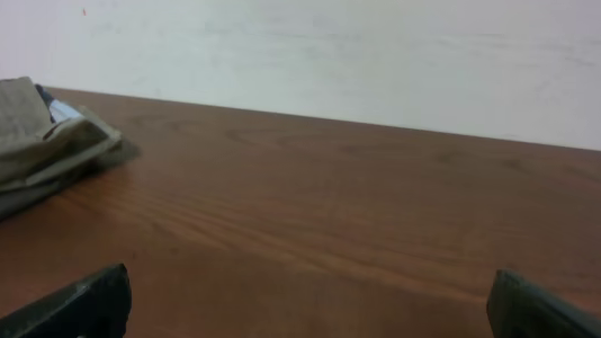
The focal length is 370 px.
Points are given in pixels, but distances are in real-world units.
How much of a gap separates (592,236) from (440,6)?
336 mm

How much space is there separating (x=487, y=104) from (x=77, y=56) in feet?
2.657

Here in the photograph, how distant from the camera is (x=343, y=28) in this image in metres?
0.553

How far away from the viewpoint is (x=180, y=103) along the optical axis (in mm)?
729

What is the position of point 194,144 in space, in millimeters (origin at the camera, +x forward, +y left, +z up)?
(565, 163, 38)

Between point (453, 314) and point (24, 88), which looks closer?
point (453, 314)

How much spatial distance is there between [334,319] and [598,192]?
0.370 m

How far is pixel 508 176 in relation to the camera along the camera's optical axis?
46.2 centimetres

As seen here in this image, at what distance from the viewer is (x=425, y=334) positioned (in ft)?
0.902

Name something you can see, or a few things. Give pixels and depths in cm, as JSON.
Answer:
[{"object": "white wall", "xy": [346, 29], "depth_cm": 55.3}]

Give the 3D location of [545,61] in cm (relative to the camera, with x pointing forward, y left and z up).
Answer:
(47.5, -32.9, 14.4)

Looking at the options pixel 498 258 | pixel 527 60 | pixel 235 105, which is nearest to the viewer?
pixel 498 258

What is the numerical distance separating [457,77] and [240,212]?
1.206 feet

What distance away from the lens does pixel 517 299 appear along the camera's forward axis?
8.3 cm

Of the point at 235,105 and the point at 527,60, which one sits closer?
the point at 527,60

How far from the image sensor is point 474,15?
1.576 ft

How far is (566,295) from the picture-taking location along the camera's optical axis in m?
0.300

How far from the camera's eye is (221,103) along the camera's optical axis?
70.4cm
